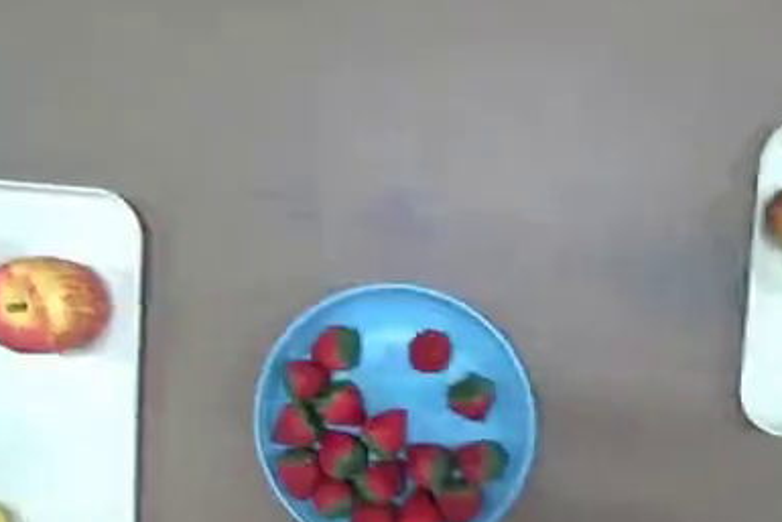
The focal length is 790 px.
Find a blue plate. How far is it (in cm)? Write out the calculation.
Location: (388, 313)
Endpoints: (254, 423), (535, 423)
Apparent size = 535 - 254 = 281 px
Physical size ~ 19.9 cm
Distance = focal length * physical size / apparent size = 790 * 19.9 / 281 = 55.9 cm
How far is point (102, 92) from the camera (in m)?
0.552
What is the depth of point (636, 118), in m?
0.543
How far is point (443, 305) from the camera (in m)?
0.547
